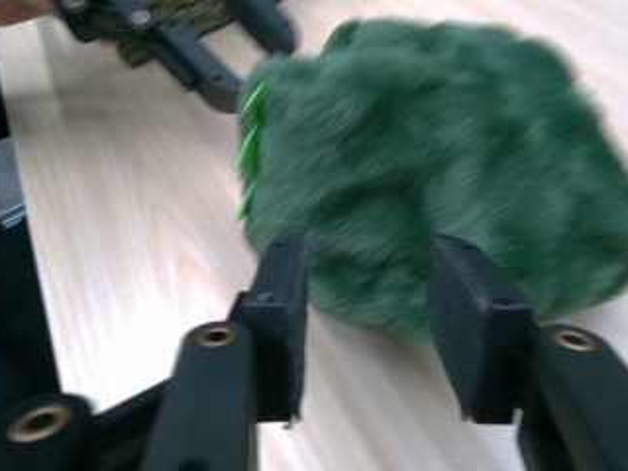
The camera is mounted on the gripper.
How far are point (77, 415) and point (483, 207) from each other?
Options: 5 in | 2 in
5 in

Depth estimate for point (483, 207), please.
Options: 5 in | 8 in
5 in

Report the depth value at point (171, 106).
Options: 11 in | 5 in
11 in

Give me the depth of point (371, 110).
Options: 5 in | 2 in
5 in

